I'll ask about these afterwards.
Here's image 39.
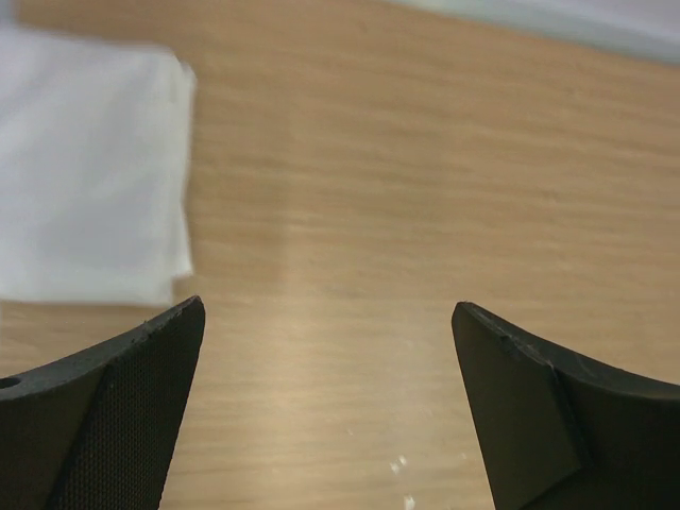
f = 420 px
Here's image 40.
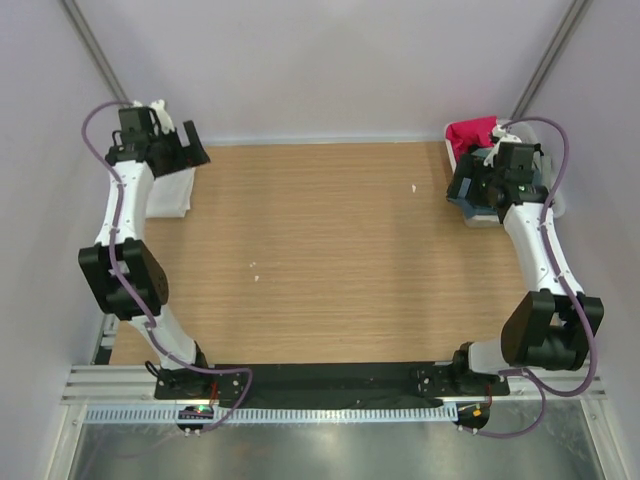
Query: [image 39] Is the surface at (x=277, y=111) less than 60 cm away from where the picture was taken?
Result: yes
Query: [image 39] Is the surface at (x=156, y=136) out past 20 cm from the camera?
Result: yes
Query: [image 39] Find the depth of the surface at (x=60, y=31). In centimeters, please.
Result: 30.7 cm
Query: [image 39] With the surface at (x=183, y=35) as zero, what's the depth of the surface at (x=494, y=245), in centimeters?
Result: 8.5 cm
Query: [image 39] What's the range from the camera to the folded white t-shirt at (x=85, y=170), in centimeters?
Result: 30.7 cm
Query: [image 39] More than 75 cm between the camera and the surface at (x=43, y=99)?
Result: no
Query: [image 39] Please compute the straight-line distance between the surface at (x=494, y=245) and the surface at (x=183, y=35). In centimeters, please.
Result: 33.6 cm
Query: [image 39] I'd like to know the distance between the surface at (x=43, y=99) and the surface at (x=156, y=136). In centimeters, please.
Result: 8.0 cm
